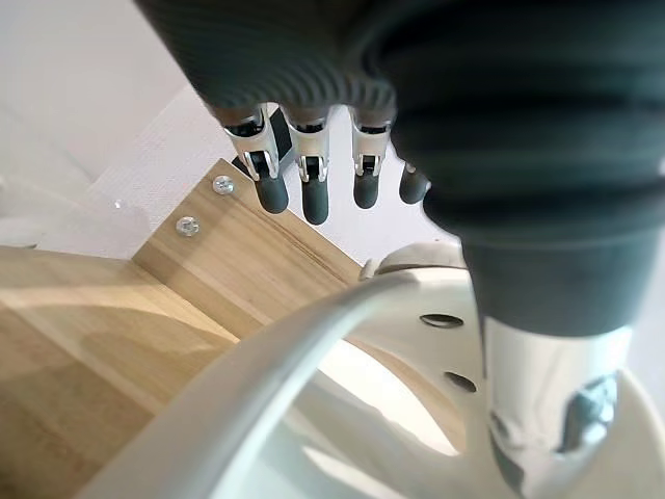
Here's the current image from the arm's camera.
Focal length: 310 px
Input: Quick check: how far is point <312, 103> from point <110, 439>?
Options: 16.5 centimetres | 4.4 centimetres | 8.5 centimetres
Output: 8.5 centimetres
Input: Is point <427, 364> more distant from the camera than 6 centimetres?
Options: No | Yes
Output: Yes
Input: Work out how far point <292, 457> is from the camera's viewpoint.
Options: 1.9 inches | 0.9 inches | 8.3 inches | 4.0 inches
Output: 4.0 inches
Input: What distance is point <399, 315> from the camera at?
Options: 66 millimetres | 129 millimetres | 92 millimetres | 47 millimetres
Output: 92 millimetres
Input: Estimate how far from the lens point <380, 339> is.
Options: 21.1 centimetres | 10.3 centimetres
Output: 10.3 centimetres
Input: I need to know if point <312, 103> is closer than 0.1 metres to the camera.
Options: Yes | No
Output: Yes
